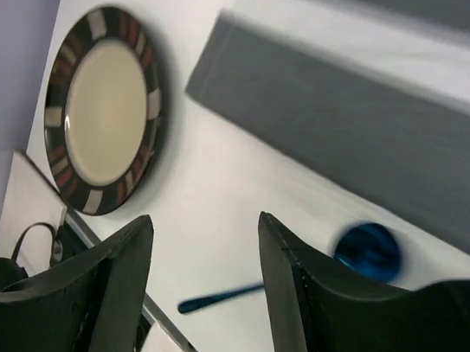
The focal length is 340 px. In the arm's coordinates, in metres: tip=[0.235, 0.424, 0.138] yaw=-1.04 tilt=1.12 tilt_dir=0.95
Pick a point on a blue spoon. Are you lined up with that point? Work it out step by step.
Blue spoon: pixel (191, 305)
Going straight down, the gripper lands at: (313, 217)
Error right in the image ≈ -0.120 m
Error up in the image ≈ -0.078 m
Image right, in the arm's axes = (cos(yaw), sin(yaw)) = (cos(-1.04), sin(-1.04)) = (0.506, -0.862)
Image up, in the arm's axes = (-sin(yaw), cos(yaw)) = (0.862, 0.506)
Move = error right * image right + error up * image up = -0.120 * (0.506, -0.862) + (-0.078) * (0.862, 0.506) = (-0.128, 0.064) m
New position = tip + move = (0.235, 0.424) + (-0.128, 0.064) = (0.107, 0.488) m
Length of the move = sqrt((-0.128)^2 + 0.064^2) = 0.143 m
Lined up (within 0.02 m)? 0.143 >= 0.02, so no
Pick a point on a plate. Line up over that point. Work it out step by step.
Plate: pixel (105, 93)
Going straight down, the gripper lands at: (313, 217)
Error right in the image ≈ -0.232 m
Error up in the image ≈ 0.136 m
Image right, in the arm's axes = (cos(yaw), sin(yaw)) = (cos(-1.04), sin(-1.04)) = (0.506, -0.862)
Image up, in the arm's axes = (-sin(yaw), cos(yaw)) = (0.862, 0.506)
Move = error right * image right + error up * image up = -0.232 * (0.506, -0.862) + 0.136 * (0.862, 0.506) = (0.000, 0.269) m
New position = tip + move = (0.235, 0.424) + (0.000, 0.269) = (0.235, 0.693) m
Length of the move = sqrt(0.000^2 + 0.269^2) = 0.269 m
Lined up before moving (within 0.02 m)? 0.269 >= 0.02, so no
